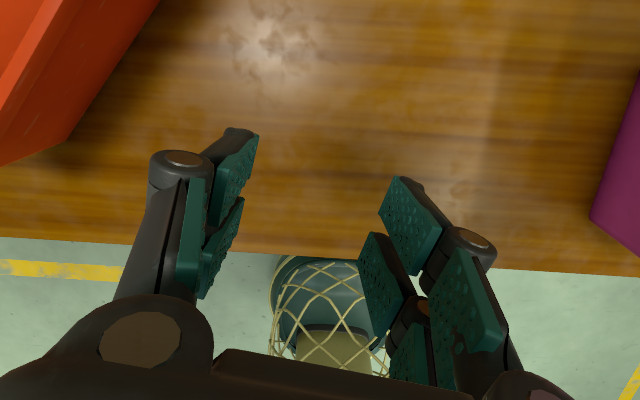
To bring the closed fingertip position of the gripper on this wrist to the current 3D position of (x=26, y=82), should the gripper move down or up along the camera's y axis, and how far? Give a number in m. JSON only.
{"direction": "up", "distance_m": 0.095}

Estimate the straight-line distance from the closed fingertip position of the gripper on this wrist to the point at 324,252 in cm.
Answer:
30.8

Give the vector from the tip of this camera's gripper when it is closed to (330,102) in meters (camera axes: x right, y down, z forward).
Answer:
(0.015, -0.122, 0.229)

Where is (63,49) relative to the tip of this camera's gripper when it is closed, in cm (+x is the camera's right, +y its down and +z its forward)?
(-20.5, -13.1, 12.2)

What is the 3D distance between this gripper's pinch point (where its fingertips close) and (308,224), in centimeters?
28.8

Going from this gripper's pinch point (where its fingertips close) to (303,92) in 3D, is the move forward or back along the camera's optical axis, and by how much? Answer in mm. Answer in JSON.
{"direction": "forward", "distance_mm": 225}

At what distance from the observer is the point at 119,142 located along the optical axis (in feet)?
1.247

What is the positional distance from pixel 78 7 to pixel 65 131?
7.89 inches

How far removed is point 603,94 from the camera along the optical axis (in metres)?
0.347

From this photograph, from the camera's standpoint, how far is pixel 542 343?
157.4cm

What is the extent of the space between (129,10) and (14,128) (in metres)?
0.147

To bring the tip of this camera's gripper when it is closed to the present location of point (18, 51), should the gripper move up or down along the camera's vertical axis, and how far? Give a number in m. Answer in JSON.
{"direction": "up", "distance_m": 0.111}

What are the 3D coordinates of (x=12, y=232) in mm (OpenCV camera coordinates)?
(-427, 45, 430)

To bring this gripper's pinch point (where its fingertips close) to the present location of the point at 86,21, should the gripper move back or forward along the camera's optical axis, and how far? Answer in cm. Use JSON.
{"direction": "forward", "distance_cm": 12.0}

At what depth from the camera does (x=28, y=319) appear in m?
1.595

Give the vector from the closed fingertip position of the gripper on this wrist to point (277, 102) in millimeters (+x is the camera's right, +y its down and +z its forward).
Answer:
(-46, -122, 230)

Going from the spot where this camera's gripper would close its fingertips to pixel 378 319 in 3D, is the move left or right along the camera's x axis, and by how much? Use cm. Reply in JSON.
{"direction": "right", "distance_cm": 2.5}

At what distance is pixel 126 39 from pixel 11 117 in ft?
0.446

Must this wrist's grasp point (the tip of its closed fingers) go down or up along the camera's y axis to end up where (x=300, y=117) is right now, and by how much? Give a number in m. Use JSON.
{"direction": "up", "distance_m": 0.106}

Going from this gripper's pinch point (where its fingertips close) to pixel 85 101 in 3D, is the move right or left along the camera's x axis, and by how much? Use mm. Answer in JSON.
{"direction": "left", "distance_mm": 258}
